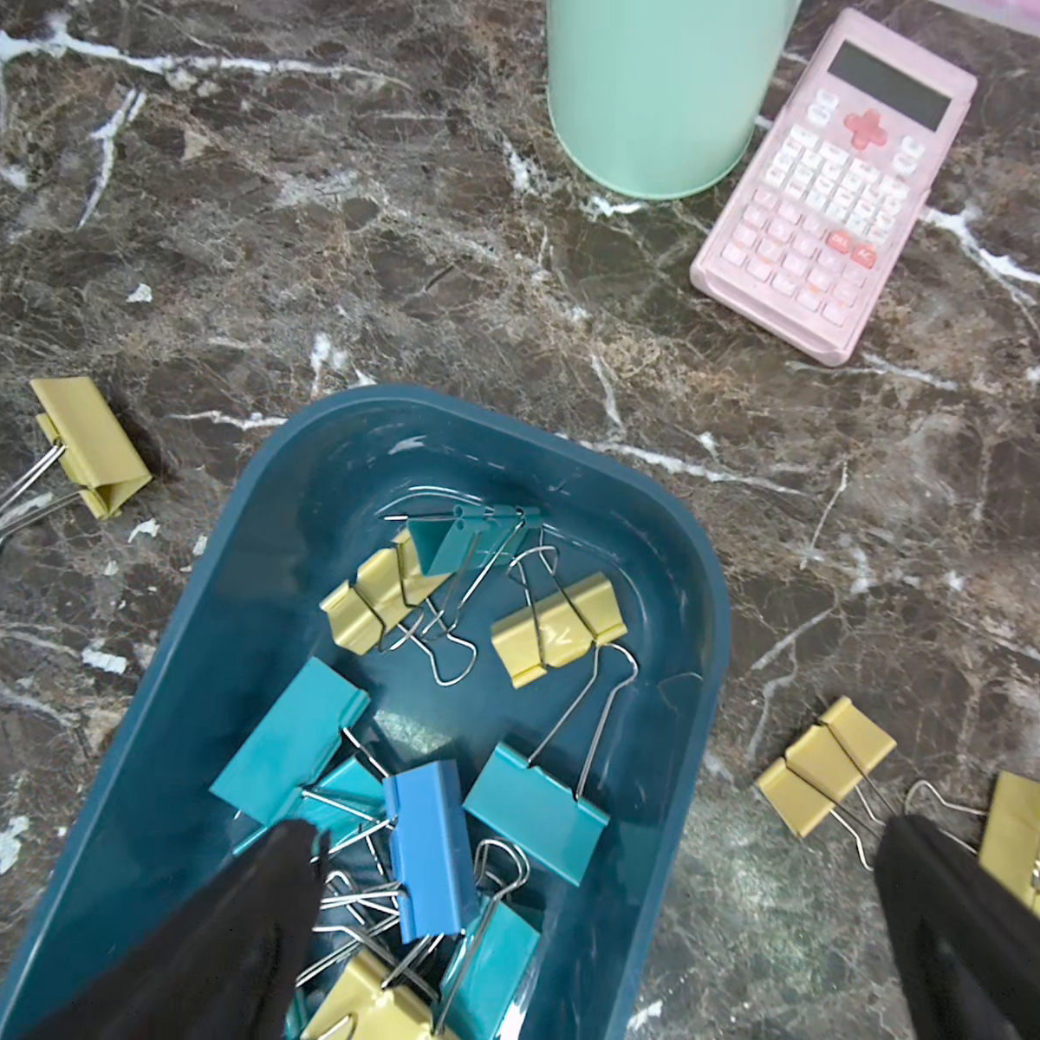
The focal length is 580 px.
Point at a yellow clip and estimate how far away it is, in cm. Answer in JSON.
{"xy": [578, 615], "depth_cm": 22.9}
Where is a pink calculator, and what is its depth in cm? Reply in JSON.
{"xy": [798, 254], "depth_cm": 26.7}
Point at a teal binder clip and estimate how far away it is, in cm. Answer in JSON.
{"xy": [289, 745], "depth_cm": 20.9}
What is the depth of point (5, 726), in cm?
22.8
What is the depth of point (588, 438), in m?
0.263
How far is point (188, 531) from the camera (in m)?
0.246
